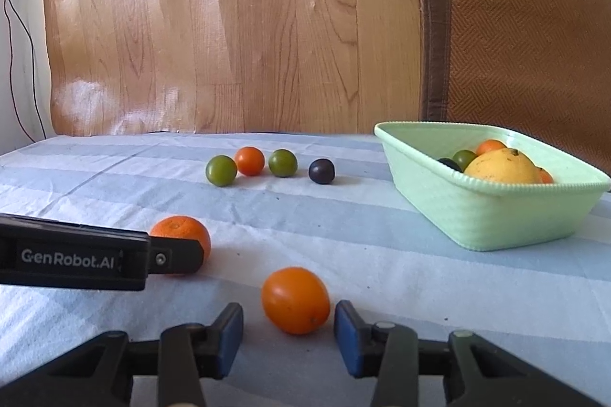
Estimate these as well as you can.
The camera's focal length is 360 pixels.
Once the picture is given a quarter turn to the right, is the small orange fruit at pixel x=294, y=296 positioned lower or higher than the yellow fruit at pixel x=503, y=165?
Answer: higher
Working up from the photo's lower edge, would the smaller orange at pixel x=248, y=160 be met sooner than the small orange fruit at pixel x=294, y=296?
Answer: no
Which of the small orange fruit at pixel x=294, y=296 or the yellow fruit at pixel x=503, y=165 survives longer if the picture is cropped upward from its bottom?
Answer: the yellow fruit
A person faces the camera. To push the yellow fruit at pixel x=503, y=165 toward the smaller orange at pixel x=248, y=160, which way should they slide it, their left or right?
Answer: right
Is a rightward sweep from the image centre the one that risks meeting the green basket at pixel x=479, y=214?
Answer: yes
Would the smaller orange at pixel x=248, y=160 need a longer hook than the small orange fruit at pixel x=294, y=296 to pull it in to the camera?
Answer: yes
